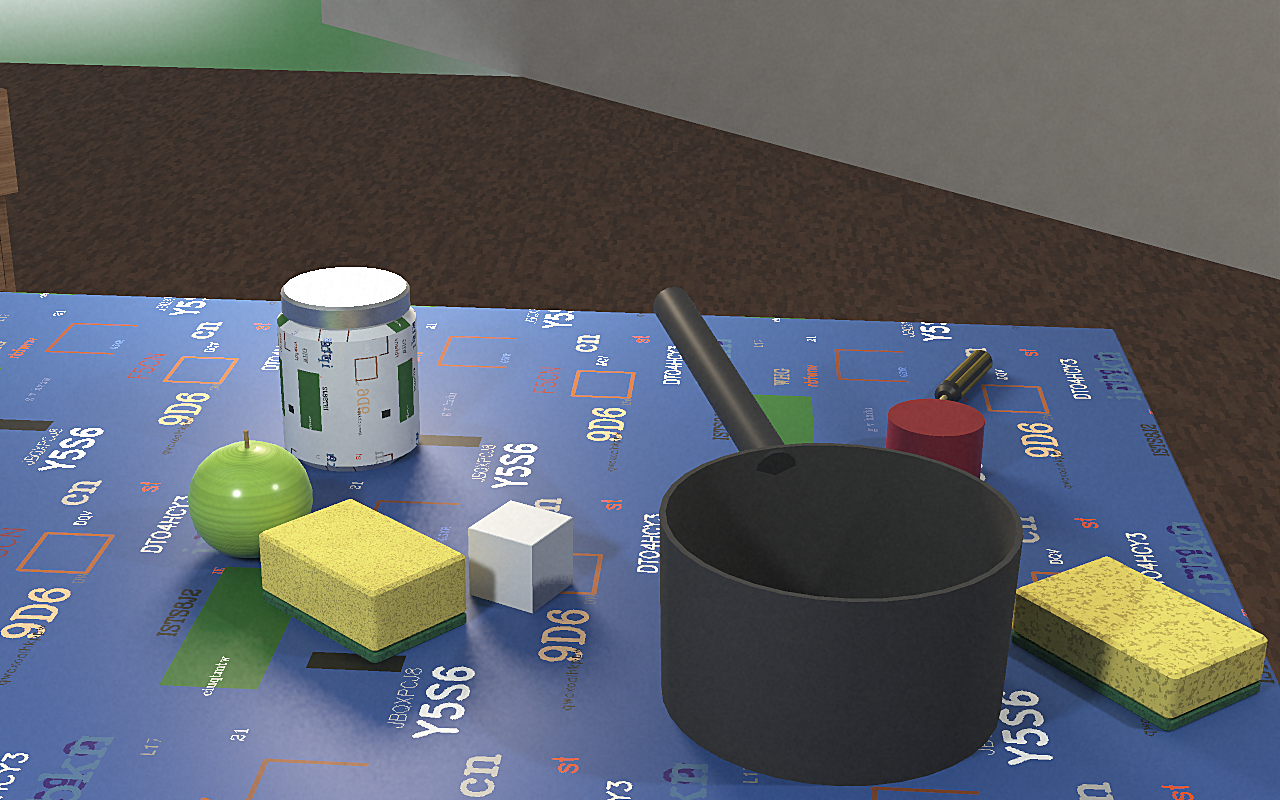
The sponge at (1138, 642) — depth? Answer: I'd say 36.8 inches.
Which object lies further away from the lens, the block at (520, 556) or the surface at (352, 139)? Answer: That would be the surface at (352, 139).
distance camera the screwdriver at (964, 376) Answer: It's roughly 50.9 inches from the lens.
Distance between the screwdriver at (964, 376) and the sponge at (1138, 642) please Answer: Roughly 15.1 inches.
